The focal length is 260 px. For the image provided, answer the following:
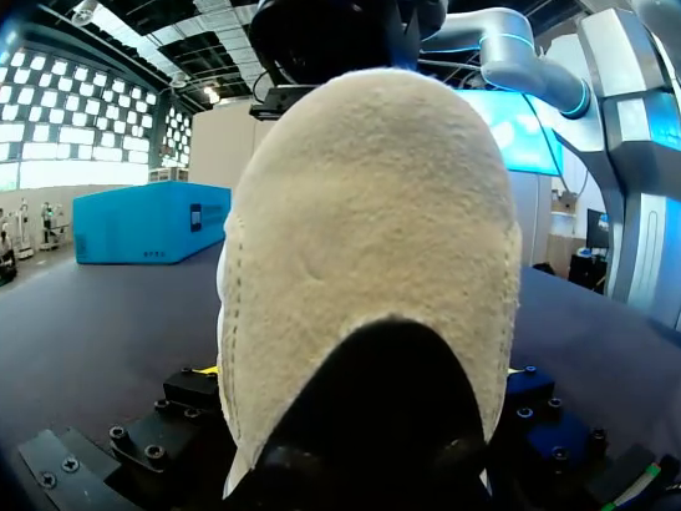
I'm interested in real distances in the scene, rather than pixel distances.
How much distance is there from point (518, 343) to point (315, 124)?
0.672 feet

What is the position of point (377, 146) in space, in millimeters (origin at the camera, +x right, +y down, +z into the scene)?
(8, -23, 53)

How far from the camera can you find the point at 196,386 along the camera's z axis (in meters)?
0.078

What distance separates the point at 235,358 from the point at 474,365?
56mm

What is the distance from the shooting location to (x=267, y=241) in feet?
0.183

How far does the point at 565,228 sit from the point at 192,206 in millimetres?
3282

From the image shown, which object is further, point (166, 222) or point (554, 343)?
point (166, 222)

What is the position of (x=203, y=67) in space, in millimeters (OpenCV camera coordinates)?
(-3098, -4079, 4106)

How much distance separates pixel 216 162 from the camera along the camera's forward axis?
229.3 cm

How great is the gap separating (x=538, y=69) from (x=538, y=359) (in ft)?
1.744

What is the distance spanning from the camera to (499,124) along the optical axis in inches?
57.98

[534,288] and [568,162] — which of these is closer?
[534,288]

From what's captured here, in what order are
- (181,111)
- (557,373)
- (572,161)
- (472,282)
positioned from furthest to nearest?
(181,111)
(572,161)
(557,373)
(472,282)

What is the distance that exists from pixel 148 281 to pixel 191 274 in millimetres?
67

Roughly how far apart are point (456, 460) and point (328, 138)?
0.254 feet

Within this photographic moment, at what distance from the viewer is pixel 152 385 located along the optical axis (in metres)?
0.112

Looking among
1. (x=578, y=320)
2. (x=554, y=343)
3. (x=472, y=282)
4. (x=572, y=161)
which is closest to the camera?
(x=472, y=282)

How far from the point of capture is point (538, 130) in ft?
4.262

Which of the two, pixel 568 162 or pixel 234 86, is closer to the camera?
pixel 568 162

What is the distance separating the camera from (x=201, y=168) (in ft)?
7.603

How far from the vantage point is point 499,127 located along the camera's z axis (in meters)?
1.480

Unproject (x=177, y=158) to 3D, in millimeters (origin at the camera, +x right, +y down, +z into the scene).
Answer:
(-3682, -2138, 4792)

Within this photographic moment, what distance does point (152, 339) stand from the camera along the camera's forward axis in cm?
16.1
